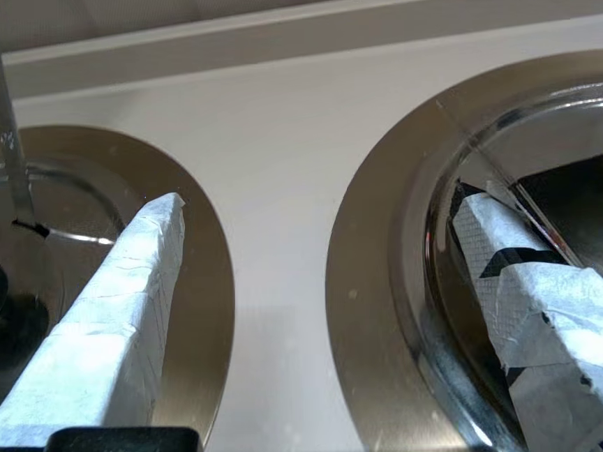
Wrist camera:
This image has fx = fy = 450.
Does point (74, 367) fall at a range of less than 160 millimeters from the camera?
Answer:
Yes
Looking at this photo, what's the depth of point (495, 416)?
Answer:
Approx. 5.5 inches
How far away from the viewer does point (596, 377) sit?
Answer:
Approx. 2.5 inches
